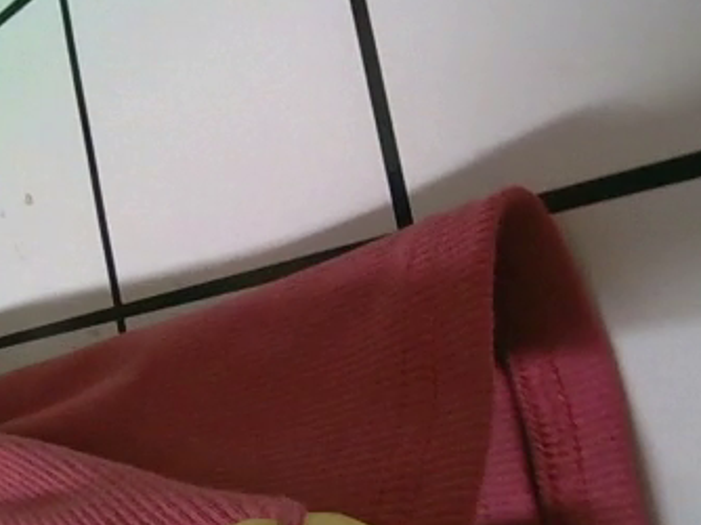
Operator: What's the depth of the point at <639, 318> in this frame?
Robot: Around 13.7 cm.
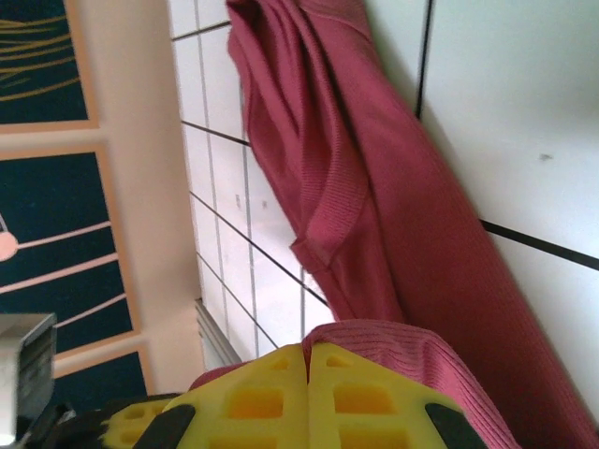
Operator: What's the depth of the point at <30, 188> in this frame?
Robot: Around 48.5 cm.
